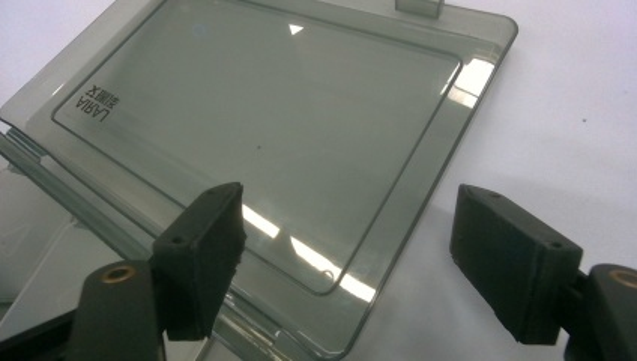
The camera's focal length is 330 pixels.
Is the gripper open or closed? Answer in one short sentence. The gripper is open.
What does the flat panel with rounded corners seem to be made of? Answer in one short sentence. It seems to be made of clear, grey-tinted plastic.
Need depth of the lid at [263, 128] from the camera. 15.2 centimeters.
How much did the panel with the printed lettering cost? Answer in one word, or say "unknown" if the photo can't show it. Unknown
